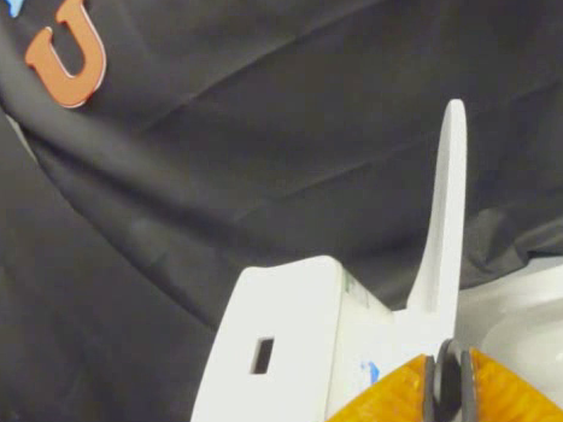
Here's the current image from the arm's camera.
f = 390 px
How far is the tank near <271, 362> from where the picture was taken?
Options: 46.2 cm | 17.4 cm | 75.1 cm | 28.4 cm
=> 46.2 cm
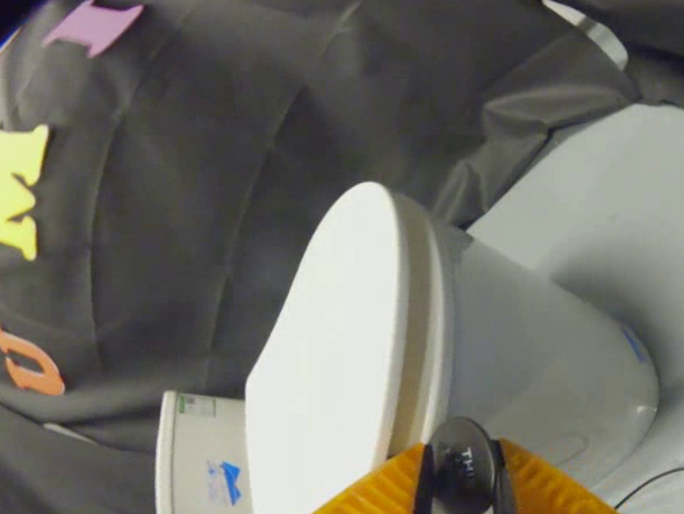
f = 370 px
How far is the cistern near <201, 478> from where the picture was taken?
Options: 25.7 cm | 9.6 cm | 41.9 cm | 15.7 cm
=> 41.9 cm
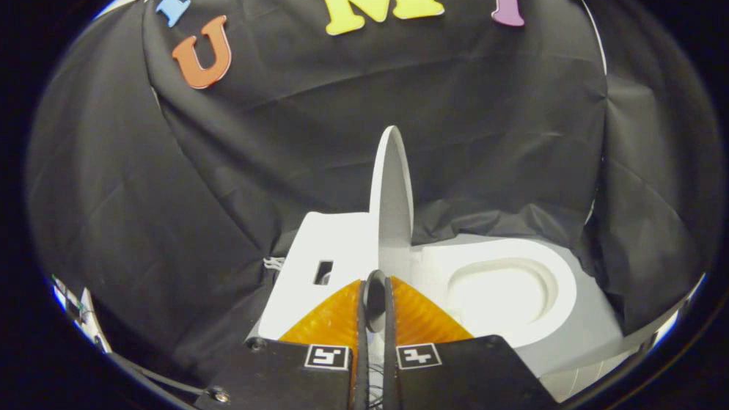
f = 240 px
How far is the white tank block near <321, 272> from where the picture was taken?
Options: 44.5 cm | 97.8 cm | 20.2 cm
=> 44.5 cm
